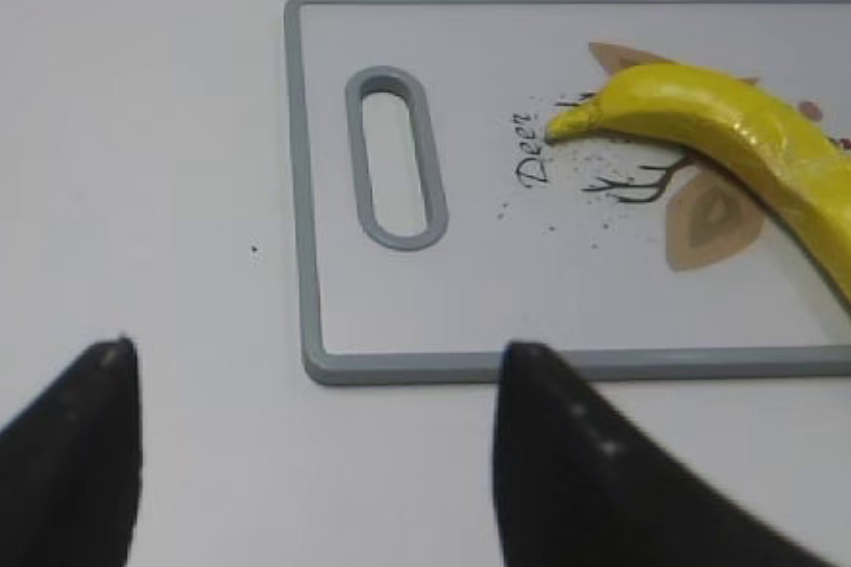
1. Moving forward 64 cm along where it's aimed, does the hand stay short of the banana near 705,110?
nope
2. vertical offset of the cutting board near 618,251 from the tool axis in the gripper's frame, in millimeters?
down 108
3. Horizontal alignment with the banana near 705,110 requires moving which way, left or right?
right
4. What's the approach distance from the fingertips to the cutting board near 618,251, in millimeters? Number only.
271
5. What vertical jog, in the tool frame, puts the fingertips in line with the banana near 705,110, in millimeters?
down 56
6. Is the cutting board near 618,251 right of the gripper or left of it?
right
